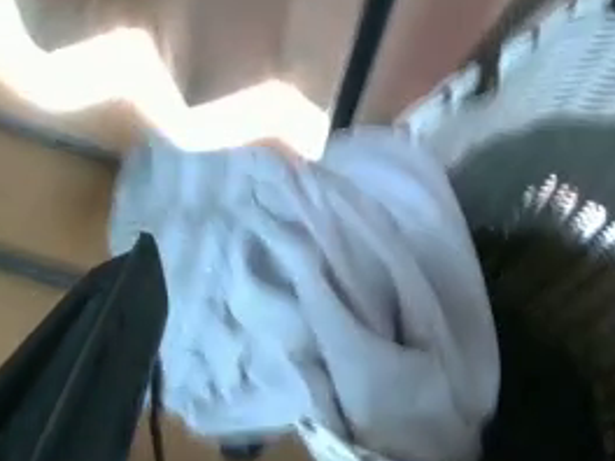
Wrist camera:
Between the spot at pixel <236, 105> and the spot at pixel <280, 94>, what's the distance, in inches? Best guess: 2in.
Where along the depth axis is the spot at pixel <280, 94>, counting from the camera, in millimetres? 906mm.
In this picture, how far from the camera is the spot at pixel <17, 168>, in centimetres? 82cm.
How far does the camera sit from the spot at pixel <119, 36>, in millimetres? Its depth is about 897mm.
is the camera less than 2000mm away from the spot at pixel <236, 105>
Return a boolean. True
